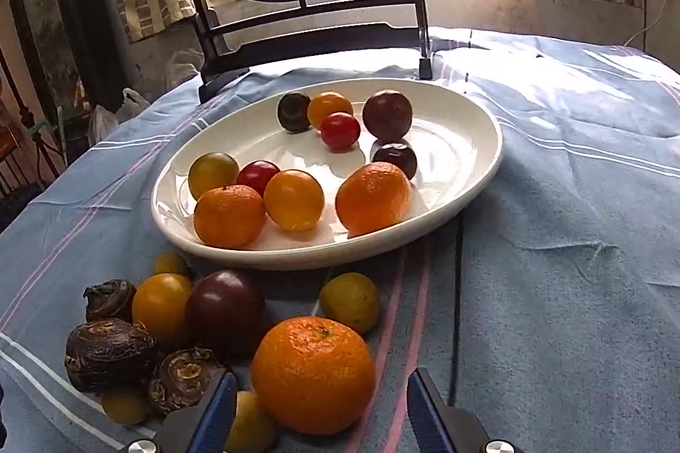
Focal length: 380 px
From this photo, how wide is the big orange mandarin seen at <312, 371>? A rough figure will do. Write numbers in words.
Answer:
Four centimetres
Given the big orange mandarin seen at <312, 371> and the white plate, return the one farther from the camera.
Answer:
The white plate
